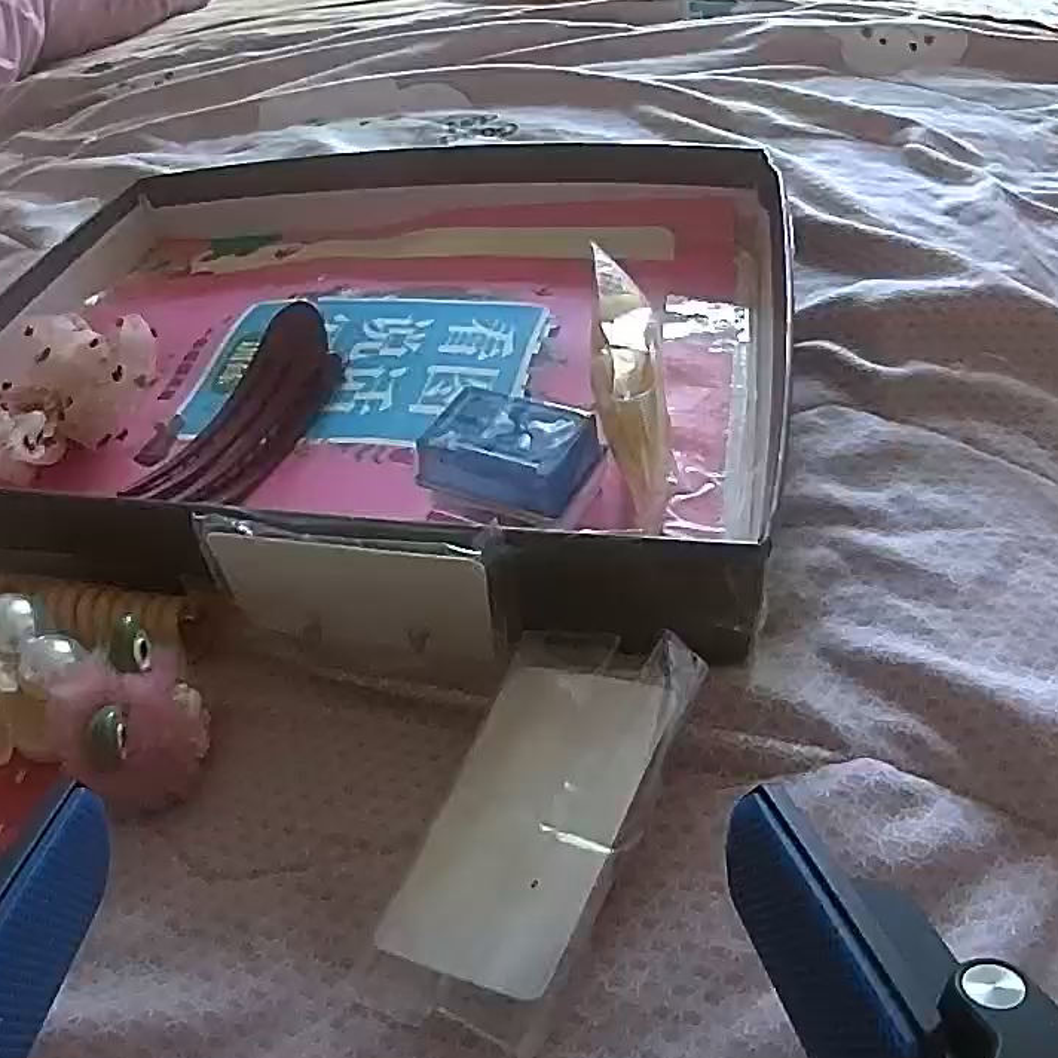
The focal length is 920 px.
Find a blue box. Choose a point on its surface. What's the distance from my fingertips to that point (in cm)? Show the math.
Where the fingertips would meet: at (423, 810), depth ~ 12.9 cm
Blue box: at (495, 450), depth ~ 23.3 cm
Forward = object depth - fingertip depth = 23.3 - 12.9 = 10.4 cm
Right of the fingertips ~ 1.9 cm
Down from the fingertips ~ -6.4 cm
Total distance = sqrt(forward**2 + right**2 + down**2) = sqrt(10.4**2 + 1.9**2 + (-6.4)**2) = 12.4 cm
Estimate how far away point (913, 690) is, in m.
0.178
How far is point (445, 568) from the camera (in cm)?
19.0
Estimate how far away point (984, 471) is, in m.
0.222
